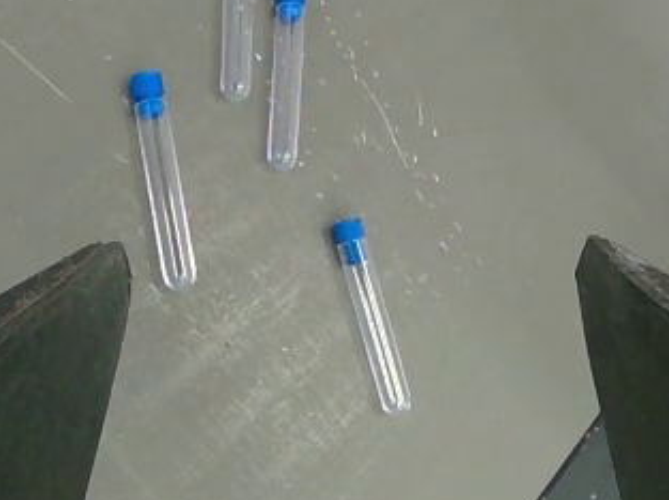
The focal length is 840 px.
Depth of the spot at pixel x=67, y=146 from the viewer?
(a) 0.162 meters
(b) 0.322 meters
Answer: (b)
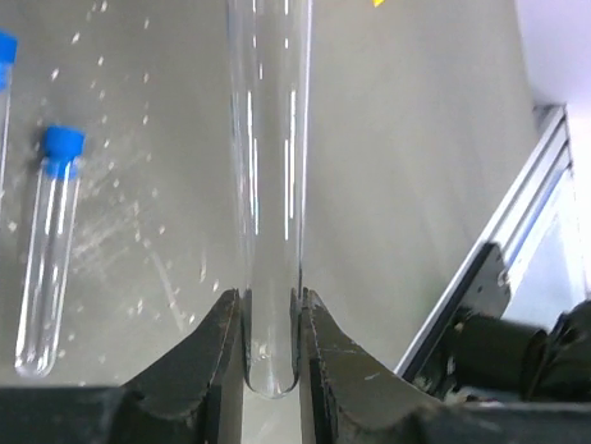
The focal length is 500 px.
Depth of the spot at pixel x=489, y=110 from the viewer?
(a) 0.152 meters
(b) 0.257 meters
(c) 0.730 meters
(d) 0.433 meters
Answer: (d)
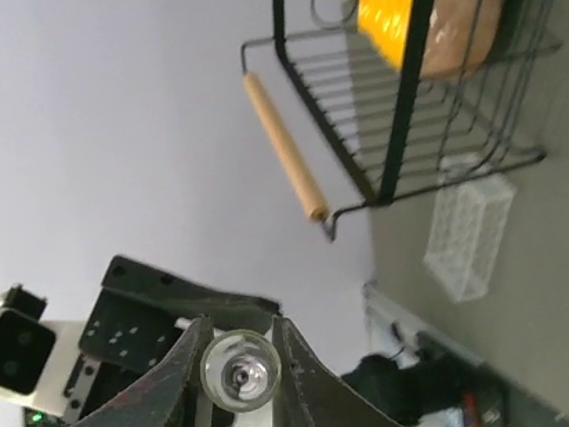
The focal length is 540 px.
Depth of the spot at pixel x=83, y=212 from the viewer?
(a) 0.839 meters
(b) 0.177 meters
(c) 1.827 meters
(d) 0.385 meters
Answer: (a)
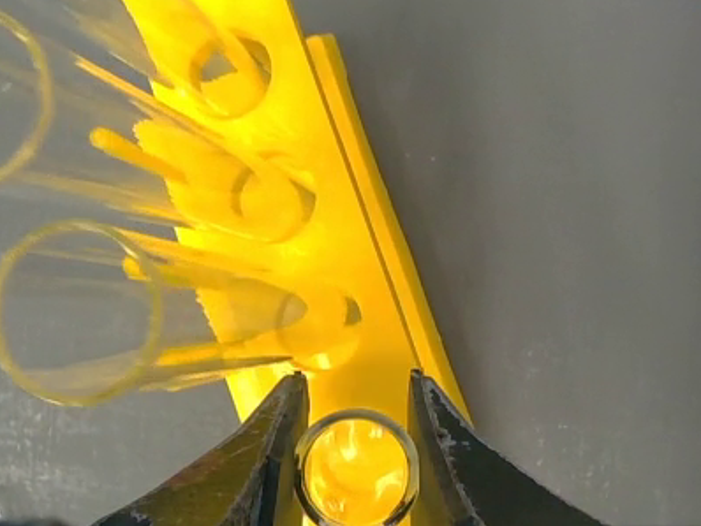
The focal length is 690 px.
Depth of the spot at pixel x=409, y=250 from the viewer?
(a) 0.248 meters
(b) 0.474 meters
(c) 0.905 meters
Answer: (a)
